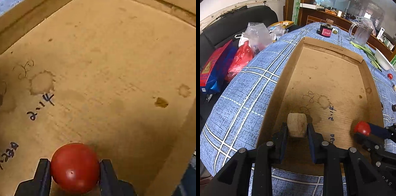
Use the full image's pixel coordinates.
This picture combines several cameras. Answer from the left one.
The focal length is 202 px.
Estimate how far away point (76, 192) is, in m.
0.11
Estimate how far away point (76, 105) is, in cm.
16.3
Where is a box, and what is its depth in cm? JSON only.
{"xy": [108, 69], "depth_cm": 17.9}
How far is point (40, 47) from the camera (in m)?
0.20
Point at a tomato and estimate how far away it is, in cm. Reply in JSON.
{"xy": [75, 172], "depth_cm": 10.7}
